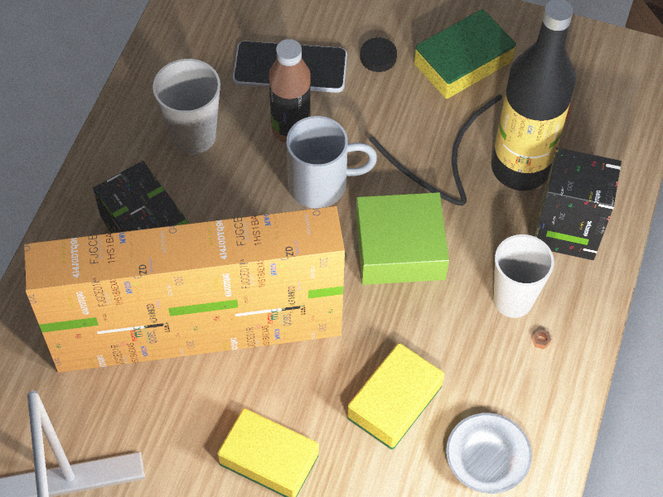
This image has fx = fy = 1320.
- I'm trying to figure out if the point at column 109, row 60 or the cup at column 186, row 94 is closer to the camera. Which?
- The cup at column 186, row 94
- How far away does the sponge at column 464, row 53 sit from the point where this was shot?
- 5.6ft
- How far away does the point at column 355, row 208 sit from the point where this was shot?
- 5.4ft
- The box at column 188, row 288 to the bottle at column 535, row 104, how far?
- 1.5ft
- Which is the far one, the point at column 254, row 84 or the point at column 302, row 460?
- The point at column 254, row 84
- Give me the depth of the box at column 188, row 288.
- 4.6ft
